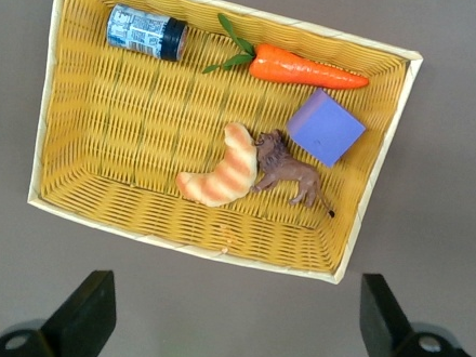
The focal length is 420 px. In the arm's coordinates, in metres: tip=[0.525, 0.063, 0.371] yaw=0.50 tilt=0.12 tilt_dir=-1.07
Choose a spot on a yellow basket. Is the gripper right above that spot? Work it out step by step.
Yellow basket: at (51, 107)
Where the gripper would land: (257, 109)
Gap right in the picture ≈ -0.231 m
Gap up in the picture ≈ 0.016 m
Picture right, in the arm's axes = (cos(yaw), sin(yaw)) = (cos(0.50), sin(0.50)) = (0.878, 0.479)
Picture up, in the arm's axes = (-sin(yaw), cos(yaw)) = (-0.479, 0.878)
Move = gap right × picture right + gap up × picture up = -0.231 × (0.878, 0.479) + 0.016 × (-0.479, 0.878) = (-0.210, -0.097) m
Target = tip + move = (0.525, 0.063) + (-0.210, -0.097) = (0.315, -0.034) m
Distance to move = √((-0.210)² + (-0.097)²) = 0.231 m
Lined up (within 0.02 m)? 0.231 ≥ 0.02, so no
